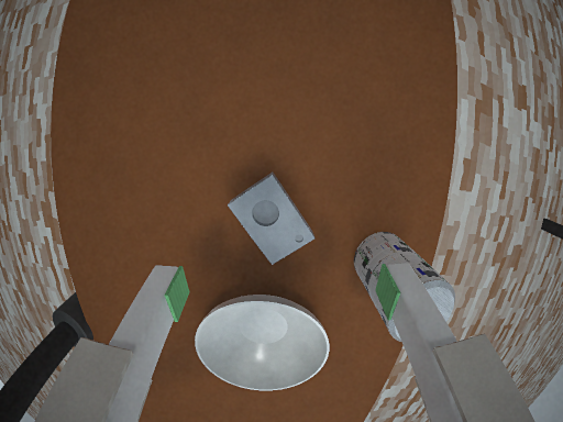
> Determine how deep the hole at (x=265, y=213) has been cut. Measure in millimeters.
8 mm
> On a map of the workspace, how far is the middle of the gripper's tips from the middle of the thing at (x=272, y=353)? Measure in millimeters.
174 mm
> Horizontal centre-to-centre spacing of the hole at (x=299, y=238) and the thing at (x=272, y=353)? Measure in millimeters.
143 mm
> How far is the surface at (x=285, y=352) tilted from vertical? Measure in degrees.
57 degrees
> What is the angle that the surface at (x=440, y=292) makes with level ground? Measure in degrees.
2 degrees
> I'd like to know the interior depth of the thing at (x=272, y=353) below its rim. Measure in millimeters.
50 mm
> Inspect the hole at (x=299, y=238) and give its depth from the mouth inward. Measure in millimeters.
3 mm
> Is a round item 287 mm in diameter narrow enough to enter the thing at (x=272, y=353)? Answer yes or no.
No
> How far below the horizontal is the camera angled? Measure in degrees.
74 degrees
